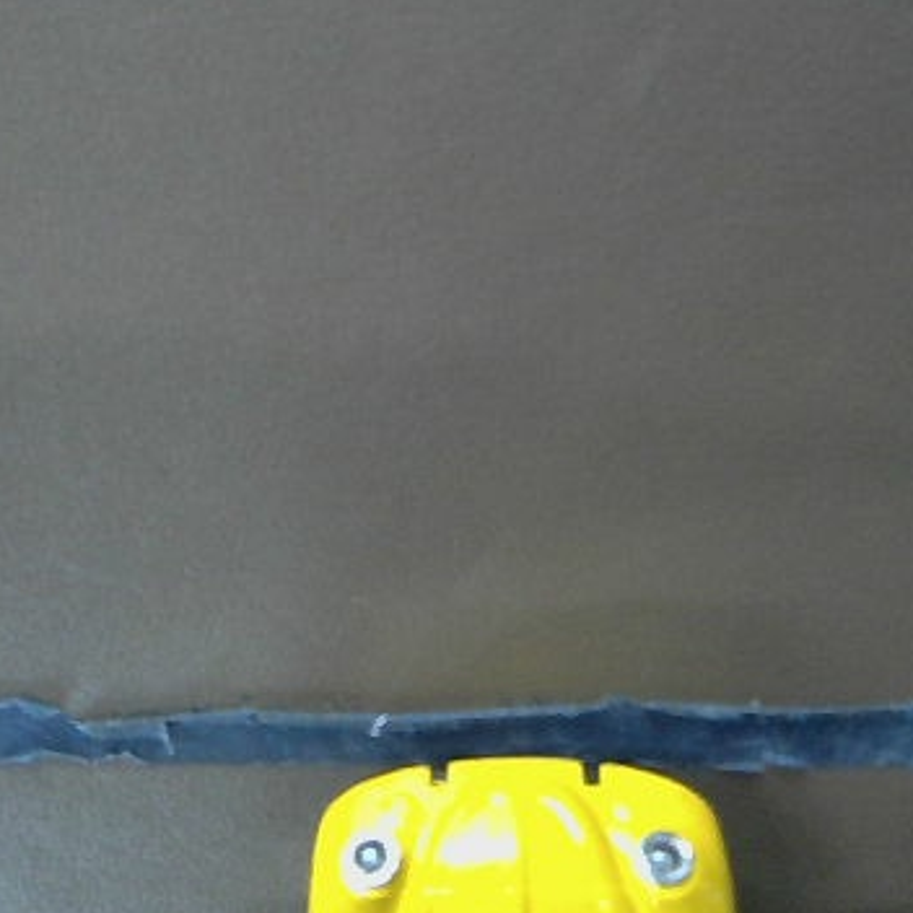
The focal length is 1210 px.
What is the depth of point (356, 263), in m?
0.132
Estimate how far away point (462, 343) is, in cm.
13.3
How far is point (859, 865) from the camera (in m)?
0.148
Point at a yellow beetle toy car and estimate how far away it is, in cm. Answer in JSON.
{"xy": [470, 859], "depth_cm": 12.6}
